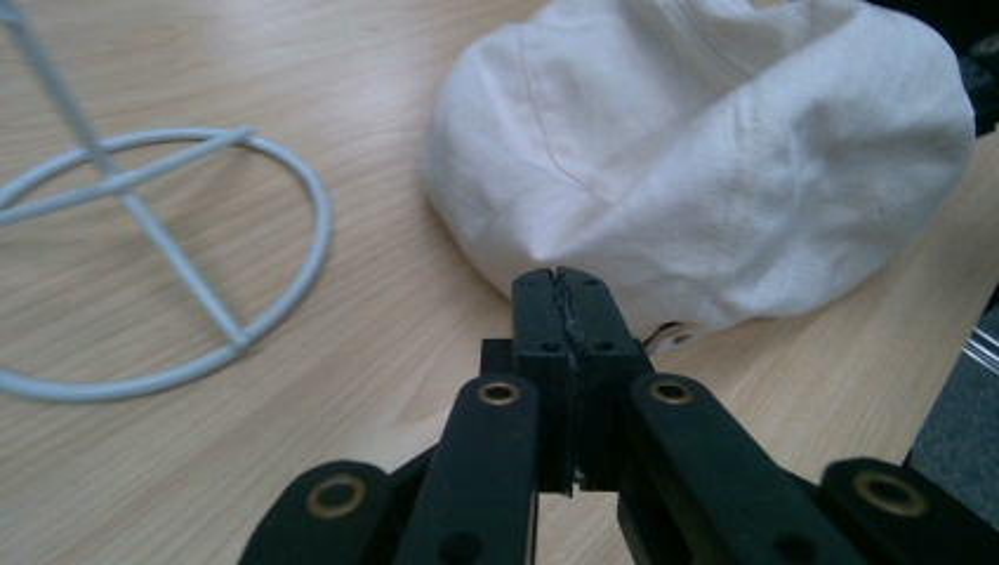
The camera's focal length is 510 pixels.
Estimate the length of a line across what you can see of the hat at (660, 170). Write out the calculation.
True span ≈ 20.0 cm
Edges: (422, 170), (962, 170)
Apparent span = 962 − 422 = 540 px
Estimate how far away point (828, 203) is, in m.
0.179
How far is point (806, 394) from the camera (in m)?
0.199
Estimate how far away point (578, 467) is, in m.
0.083
